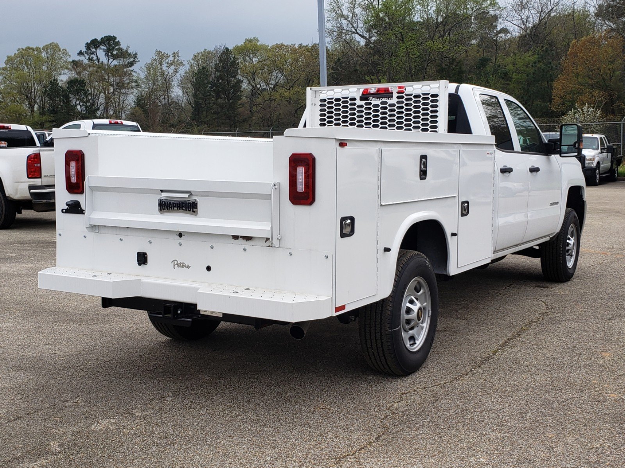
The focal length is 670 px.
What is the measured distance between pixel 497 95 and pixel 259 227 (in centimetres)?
352

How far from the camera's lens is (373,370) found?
15.1 feet

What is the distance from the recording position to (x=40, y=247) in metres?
10.7

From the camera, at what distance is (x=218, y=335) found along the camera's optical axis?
5672mm

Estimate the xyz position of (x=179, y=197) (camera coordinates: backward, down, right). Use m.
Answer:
(-4.05, -0.22, -0.80)

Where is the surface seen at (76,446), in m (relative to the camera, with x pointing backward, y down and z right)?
(-3.53, 1.12, -1.24)

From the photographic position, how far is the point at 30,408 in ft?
13.3

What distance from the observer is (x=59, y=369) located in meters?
4.80

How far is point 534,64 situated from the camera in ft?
157

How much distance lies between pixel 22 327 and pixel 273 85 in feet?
217

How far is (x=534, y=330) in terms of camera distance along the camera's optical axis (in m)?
5.77

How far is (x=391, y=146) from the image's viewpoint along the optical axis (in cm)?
408

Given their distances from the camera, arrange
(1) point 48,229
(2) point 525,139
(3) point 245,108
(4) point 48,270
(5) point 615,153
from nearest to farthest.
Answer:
1. (4) point 48,270
2. (2) point 525,139
3. (1) point 48,229
4. (5) point 615,153
5. (3) point 245,108

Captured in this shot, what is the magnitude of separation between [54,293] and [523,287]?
17.2 ft

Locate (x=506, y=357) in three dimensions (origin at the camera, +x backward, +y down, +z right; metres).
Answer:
(-5.03, 0.93, 1.45)

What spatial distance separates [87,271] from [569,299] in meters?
4.87

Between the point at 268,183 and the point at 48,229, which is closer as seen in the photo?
the point at 268,183

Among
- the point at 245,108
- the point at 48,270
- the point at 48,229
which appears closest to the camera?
the point at 48,270

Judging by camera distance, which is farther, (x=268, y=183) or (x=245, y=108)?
(x=245, y=108)

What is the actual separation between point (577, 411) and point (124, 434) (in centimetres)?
261

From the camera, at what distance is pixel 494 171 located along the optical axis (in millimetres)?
5668

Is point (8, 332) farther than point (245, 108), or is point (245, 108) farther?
point (245, 108)

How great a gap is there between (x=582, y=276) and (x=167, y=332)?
5248 mm
